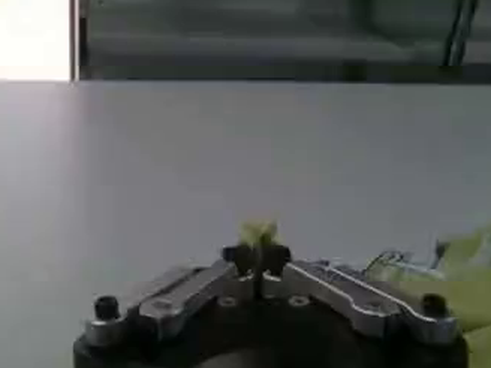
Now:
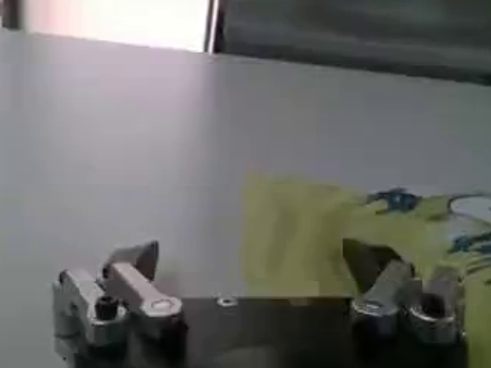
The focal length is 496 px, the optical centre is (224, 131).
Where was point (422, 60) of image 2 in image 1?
[283, 54]
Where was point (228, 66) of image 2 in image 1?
[94, 94]
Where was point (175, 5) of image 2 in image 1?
[34, 14]
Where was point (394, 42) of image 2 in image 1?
[256, 39]
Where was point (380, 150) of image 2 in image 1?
[248, 169]
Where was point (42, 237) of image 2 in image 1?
out of view
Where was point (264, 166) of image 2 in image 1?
[138, 208]
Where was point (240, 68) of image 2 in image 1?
[106, 94]
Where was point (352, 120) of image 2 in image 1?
[220, 140]
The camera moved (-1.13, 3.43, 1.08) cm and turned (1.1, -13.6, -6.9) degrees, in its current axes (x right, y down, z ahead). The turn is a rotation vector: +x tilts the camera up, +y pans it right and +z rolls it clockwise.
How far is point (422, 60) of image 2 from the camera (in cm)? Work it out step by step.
Same point in image 1: (283, 54)
Lens distortion: small
Without the rotation = (283, 54) rotated by (-1.1, 13.6, 6.9) degrees = (417, 75)
Shift in y = 75 - 60 = 15 px
Pixels from centre = 75 - 131 = -56 px
Depth = (focal length * move down - pixels from centre * move ahead) / shift = (496 * 3.43 - (-56) * 1.08) / 15 = (1701.28 - (-60.48)) / 15 = 1761.76 / 15 = 117.5 cm
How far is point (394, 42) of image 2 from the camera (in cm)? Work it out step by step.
Same point in image 1: (256, 39)
Lens distortion: small
Without the rotation = (256, 39) rotated by (-1.1, 13.6, 6.9) degrees = (389, 57)
Shift in y = 57 - 42 = 15 px
Pixels from centre = 57 - 131 = -74 px
Depth = (focal length * move down - pixels from centre * move ahead) / shift = (496 * 3.43 - (-74) * 1.08) / 15 = (1701.28 - (-79.92)) / 15 = 1781.2 / 15 = 118.7 cm
